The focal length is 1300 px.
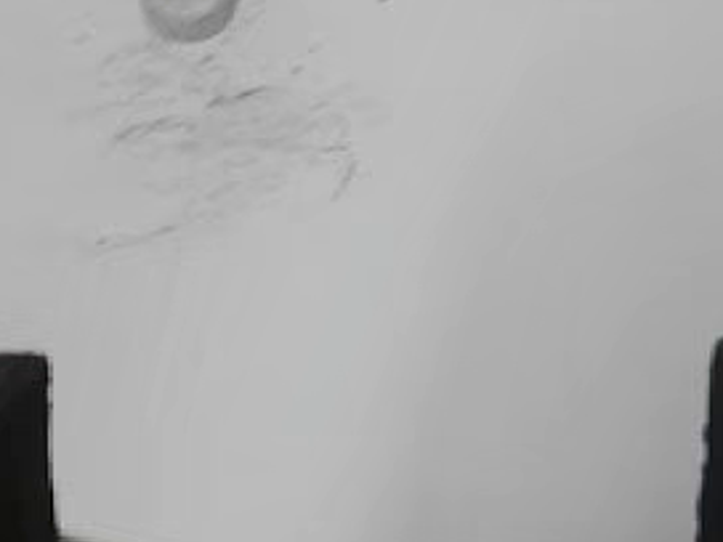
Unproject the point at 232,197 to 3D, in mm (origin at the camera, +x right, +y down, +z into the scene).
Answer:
(-38, -22, 388)

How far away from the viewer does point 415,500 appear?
13.75 inches

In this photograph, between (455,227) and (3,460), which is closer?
(3,460)

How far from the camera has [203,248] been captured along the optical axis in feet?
1.251

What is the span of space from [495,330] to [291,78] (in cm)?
10.5

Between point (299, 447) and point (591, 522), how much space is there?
80 mm

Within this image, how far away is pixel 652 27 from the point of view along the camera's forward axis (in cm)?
40.9

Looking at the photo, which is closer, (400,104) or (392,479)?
(392,479)

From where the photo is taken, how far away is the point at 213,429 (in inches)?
14.12

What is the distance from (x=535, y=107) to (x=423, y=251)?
0.198 ft

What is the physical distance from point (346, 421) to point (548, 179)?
0.095 meters

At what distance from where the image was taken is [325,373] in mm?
365

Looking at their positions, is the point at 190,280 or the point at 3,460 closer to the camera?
the point at 3,460

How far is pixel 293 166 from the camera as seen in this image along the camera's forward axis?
0.392 metres

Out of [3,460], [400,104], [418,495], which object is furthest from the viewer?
[400,104]

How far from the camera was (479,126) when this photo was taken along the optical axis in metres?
0.396

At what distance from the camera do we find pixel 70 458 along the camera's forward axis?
356mm

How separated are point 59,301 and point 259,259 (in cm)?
5.7

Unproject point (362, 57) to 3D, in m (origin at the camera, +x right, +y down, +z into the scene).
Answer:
(0.000, -0.068, 0.408)

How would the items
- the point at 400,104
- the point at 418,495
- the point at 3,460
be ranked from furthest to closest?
the point at 400,104
the point at 418,495
the point at 3,460

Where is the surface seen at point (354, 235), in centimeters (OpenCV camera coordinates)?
(-0.2, -1.1, 38.2)

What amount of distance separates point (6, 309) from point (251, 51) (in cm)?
10.9

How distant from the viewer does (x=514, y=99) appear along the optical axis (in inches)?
15.74
